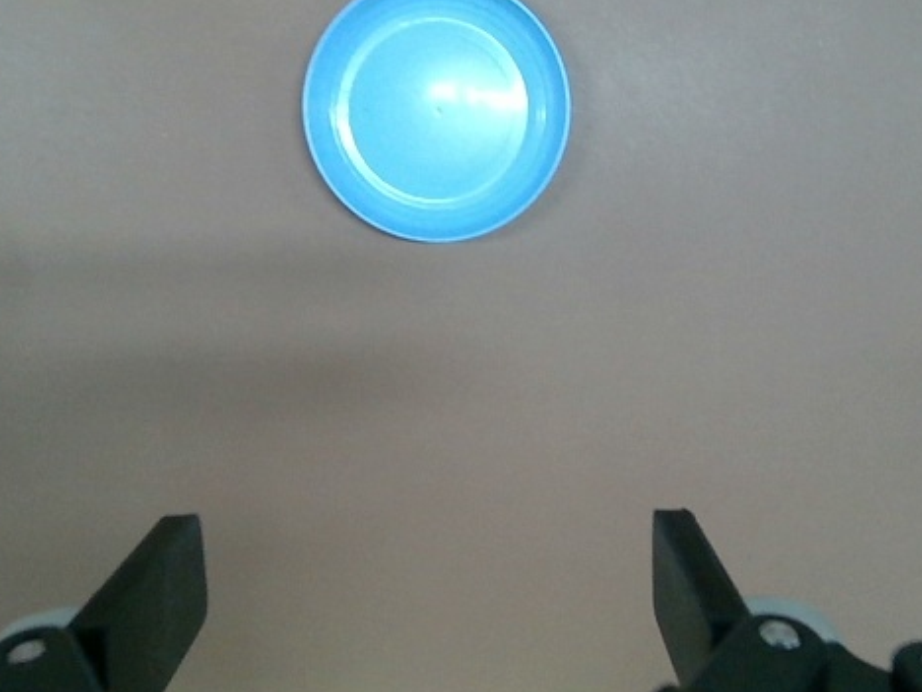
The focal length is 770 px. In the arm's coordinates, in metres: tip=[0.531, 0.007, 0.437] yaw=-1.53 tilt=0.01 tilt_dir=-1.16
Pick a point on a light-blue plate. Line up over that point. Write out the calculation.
Light-blue plate: at (438, 97)
Spot straight below the gripper: (454, 261)
Error right in the image ≈ -0.010 m
Error up in the image ≈ 0.127 m
Image right, in the arm's axes = (cos(yaw), sin(yaw)) = (cos(-1.53), sin(-1.53)) = (0.041, -0.999)
Image up, in the arm's axes = (-sin(yaw), cos(yaw)) = (0.999, 0.041)
Move = error right × image right + error up × image up = -0.010 × (0.041, -0.999) + 0.127 × (0.999, 0.041) = (0.126, 0.015) m
New position = tip + move = (0.531, 0.007) + (0.126, 0.015) = (0.657, 0.022) m
Distance to move = √(0.126² + 0.015²) = 0.127 m
Lined up before moving (within 0.02 m)? 0.127 ≥ 0.02, so no
